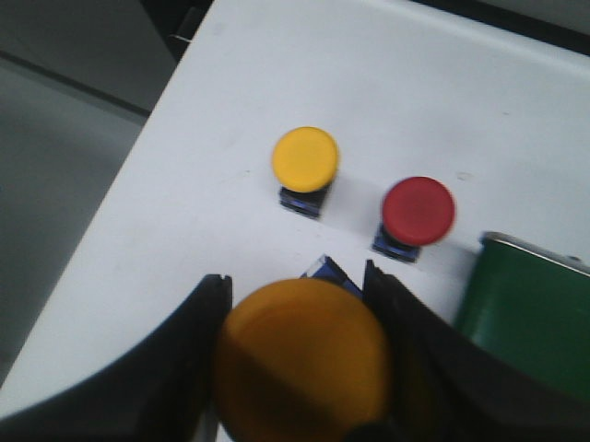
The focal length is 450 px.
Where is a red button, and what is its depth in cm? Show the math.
Pixel: (416, 212)
Edges: (382, 211), (454, 211)
Size in pixels = 454 - 382 = 72 px
Physical size ~ 3.7 cm
Depth = focal length * physical size / size in pixels = 450 * 3.7 / 72 = 23.1 cm
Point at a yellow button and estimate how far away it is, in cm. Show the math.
Pixel: (303, 364)
Edges: (216, 406), (379, 325)
Size in pixels = sqrt((379 - 216)**2 + (406 - 325)**2) = 182 px
Physical size ~ 3.9 cm
Depth = focal length * physical size / size in pixels = 450 * 3.9 / 182 = 9.6 cm
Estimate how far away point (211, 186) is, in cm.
32.7
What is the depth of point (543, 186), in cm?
30.6
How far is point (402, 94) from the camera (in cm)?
33.2
